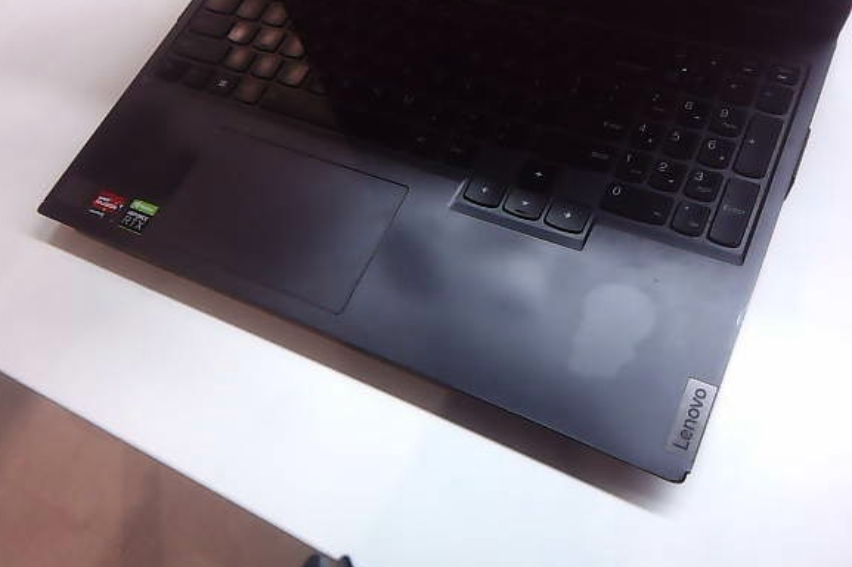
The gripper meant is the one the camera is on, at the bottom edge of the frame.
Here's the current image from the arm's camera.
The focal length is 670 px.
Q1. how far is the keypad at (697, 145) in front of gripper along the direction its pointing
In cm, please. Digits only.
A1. 24.7

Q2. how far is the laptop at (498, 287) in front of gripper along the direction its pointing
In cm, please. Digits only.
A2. 19.6

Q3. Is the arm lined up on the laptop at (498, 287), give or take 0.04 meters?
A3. no

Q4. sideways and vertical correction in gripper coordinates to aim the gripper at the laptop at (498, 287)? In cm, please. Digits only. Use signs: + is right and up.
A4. [5.4, -7.0]

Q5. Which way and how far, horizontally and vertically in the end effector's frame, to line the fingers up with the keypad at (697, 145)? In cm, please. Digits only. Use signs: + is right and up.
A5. [14.8, -2.2]

